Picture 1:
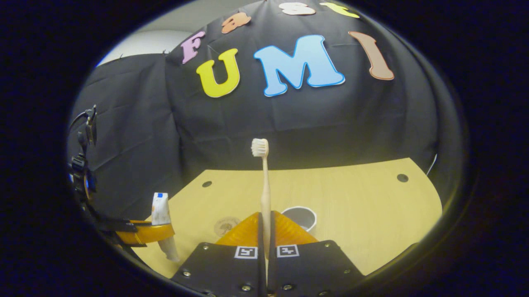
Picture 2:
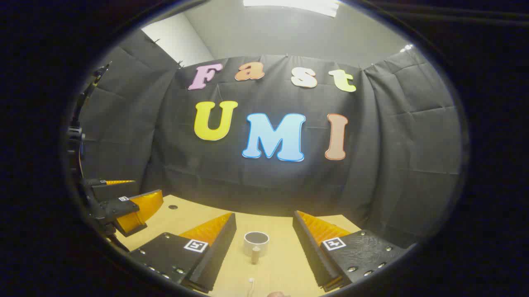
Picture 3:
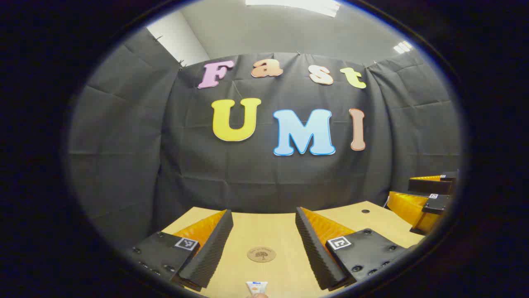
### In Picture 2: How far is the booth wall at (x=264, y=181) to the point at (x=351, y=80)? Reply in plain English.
Roughly 1139 mm.

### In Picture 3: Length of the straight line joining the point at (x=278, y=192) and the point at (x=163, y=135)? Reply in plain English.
Roughly 1062 mm.

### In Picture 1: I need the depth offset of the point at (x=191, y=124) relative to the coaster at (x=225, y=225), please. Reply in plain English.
The point at (x=191, y=124) is 463 mm farther back.

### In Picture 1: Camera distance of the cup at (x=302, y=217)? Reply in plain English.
Roughly 252 mm from the viewpoint.

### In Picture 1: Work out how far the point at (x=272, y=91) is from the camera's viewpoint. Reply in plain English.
Estimated at 515 mm.

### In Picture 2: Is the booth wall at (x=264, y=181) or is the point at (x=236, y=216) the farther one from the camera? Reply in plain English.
The booth wall at (x=264, y=181) is deeper.

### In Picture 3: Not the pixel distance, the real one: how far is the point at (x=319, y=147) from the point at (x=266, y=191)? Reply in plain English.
About 498 mm apart.

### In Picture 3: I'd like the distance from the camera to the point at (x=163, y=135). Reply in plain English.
It's about 875 mm away.

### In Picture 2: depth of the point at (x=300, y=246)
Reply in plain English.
The point at (x=300, y=246) sits about 380 mm away.

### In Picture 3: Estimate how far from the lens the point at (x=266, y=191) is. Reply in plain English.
The point at (x=266, y=191) sits about 862 mm away.

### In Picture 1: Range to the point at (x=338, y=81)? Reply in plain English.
Around 384 mm.

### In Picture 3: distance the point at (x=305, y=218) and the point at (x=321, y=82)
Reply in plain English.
About 1113 mm apart.

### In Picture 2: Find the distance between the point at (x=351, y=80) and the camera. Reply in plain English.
The camera is 781 mm from the point at (x=351, y=80).

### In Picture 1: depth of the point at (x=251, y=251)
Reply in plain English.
64 mm, roughly.

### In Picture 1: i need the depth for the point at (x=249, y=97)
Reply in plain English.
About 570 mm.

